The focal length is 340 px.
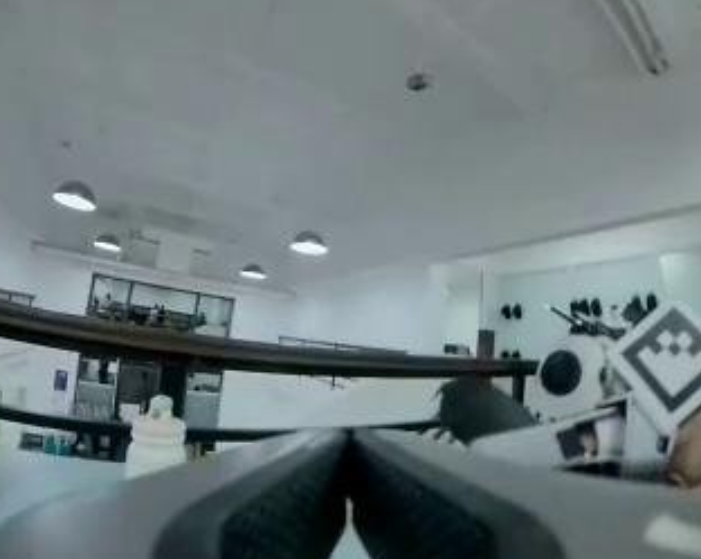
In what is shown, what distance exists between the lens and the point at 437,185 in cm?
431.8

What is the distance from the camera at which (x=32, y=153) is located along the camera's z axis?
3933 mm

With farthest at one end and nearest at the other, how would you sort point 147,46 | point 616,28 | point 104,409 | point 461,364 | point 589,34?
point 104,409
point 147,46
point 589,34
point 616,28
point 461,364

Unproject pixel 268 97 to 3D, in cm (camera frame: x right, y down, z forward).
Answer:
(-91.1, -203.7, 342.2)

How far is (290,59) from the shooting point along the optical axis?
289.9cm

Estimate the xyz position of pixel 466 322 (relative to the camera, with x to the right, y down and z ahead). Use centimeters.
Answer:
(183.1, 68.4, 522.0)

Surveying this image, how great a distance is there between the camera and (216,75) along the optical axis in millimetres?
3086

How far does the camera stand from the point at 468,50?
261.5cm

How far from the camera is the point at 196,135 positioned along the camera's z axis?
4.086m

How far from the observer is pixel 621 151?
2483 mm

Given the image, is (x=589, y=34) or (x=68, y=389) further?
(x=68, y=389)

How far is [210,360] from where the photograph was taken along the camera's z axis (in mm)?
761

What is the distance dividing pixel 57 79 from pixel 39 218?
340.8 cm

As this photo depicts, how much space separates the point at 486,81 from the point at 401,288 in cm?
306.6

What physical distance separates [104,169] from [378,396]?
18.170 ft

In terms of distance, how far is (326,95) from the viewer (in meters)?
3.376

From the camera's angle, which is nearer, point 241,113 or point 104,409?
point 241,113

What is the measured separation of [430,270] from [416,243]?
481 millimetres

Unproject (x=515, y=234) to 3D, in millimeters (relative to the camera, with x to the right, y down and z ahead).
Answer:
(1752, -465, 3380)

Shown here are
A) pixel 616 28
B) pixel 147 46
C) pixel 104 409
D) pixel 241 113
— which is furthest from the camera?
pixel 104 409

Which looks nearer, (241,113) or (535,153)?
(535,153)

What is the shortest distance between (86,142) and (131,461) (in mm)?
5602

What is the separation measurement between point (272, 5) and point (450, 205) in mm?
2964
